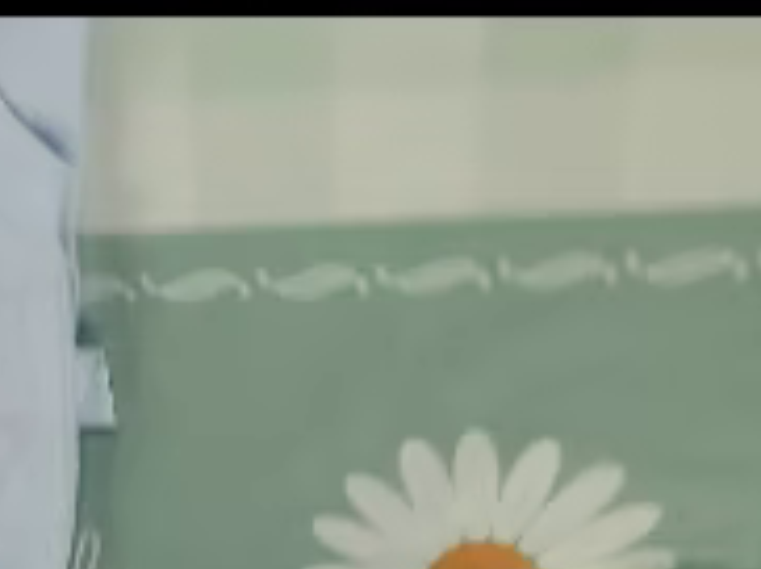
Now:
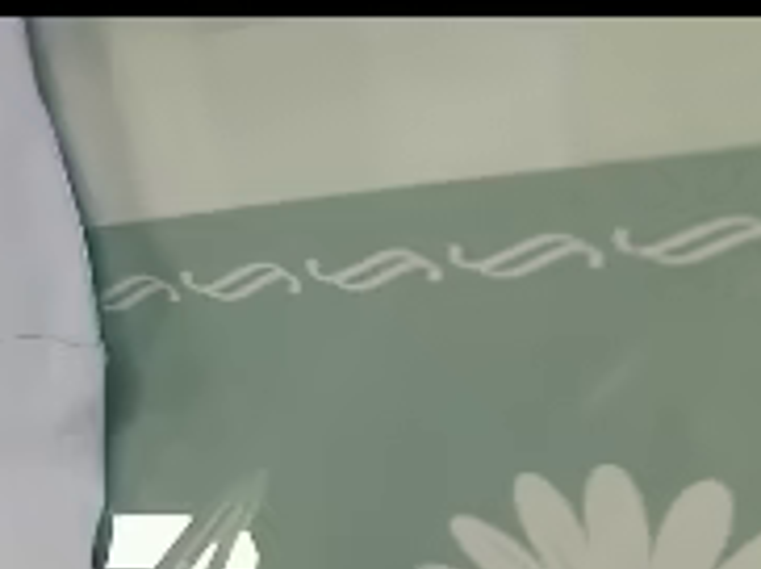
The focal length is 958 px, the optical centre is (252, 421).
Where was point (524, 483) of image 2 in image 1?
[411, 448]
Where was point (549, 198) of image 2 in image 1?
[451, 232]
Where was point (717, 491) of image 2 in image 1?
[546, 448]
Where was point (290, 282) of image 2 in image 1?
[243, 289]
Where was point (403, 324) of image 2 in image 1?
[331, 322]
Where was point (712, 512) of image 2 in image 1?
[542, 464]
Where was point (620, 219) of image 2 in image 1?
[504, 251]
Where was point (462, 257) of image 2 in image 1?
[384, 273]
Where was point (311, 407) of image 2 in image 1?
[246, 390]
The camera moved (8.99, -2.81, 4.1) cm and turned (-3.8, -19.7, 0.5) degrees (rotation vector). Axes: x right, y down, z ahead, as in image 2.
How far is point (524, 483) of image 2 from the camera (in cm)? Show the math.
In image 1: (411, 448)
Lens distortion: small
With the camera's turn undone = (411, 448) rotated by (3.8, 19.7, -0.5) degrees = (786, 380)
Shift in x = 786 - 524 = 262 px
Pixels from centre = 786 - 252 = 534 px
Depth = (focal length × move right - pixels from centre × move ahead) / shift = (958 × 8.99 - 534 × 4.1) / 262 = (8612.42 - 2189.4) / 262 = 6423.02 / 262 = 24.5 cm
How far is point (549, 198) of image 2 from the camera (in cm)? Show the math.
In image 1: (451, 232)
Lens distortion: small
With the camera's turn undone = (451, 232) rotated by (3.8, 19.7, -0.5) degrees = (843, 127)
Shift in x = 843 - 549 = 294 px
Pixels from centre = 843 - 252 = 591 px
Depth = (focal length × move right - pixels from centre × move ahead) / shift = (958 × 8.99 - 591 × 4.1) / 294 = (8612.42 - 2423.1) / 294 = 6189.32 / 294 = 21.1 cm
